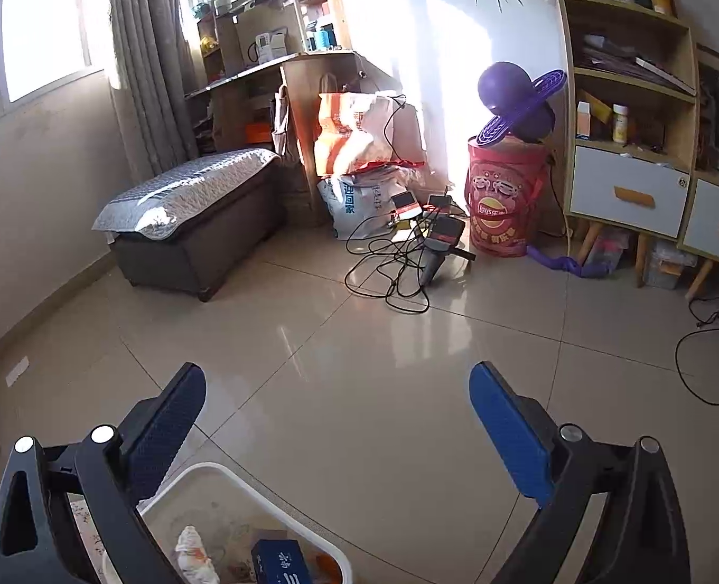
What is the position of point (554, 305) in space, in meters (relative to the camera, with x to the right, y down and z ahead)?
(0.524, 0.043, 0.761)

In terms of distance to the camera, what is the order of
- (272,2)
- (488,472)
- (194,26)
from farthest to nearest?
(194,26) → (272,2) → (488,472)

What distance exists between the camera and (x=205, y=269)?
3.176ft

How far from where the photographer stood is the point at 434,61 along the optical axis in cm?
91.7

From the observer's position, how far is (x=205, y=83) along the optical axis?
4.887 feet

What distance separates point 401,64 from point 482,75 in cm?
41.7

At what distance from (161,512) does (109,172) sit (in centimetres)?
170.6

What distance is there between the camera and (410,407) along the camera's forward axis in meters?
0.618

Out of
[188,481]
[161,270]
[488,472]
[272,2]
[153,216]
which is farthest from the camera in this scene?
[272,2]

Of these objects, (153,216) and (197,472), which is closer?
(197,472)

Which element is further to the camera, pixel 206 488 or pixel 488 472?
pixel 488 472

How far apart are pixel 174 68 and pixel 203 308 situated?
1.240 meters

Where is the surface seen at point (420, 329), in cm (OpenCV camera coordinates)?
(15.0, 9.2, 78.4)

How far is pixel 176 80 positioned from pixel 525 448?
180.9 centimetres

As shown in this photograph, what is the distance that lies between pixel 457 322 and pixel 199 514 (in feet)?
2.234

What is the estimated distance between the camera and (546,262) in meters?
0.883

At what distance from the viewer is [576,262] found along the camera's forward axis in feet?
2.709

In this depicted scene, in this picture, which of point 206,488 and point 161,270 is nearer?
point 206,488

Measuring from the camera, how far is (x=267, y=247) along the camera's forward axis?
1243mm

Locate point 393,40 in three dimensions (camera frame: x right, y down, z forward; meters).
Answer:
(0.141, -0.919, 0.936)

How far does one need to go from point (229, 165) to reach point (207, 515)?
1.024 meters

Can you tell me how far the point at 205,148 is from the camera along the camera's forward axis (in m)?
1.436

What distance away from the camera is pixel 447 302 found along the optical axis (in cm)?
84.2
